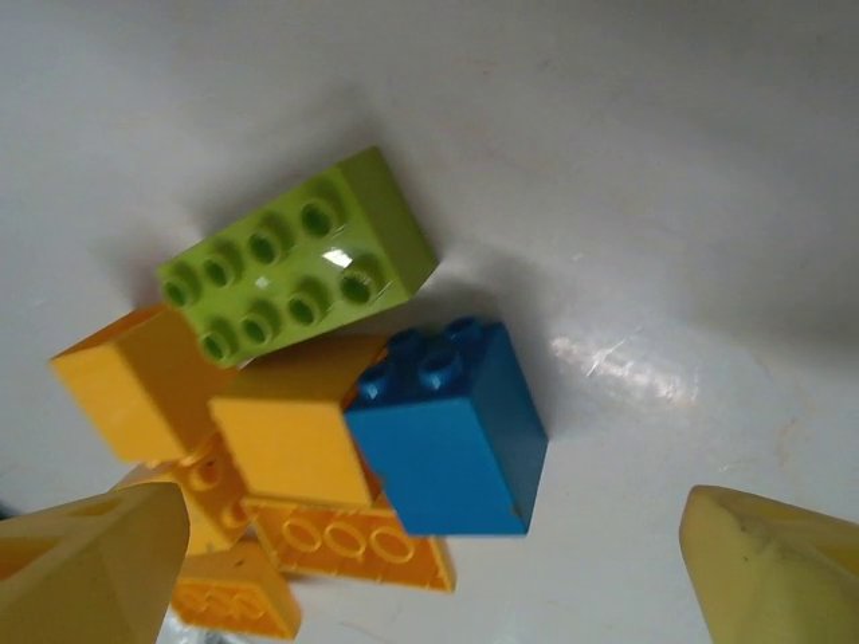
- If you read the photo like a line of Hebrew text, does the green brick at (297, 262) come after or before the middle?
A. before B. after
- B
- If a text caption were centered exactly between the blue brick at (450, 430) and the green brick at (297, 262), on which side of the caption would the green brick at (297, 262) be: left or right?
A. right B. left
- B
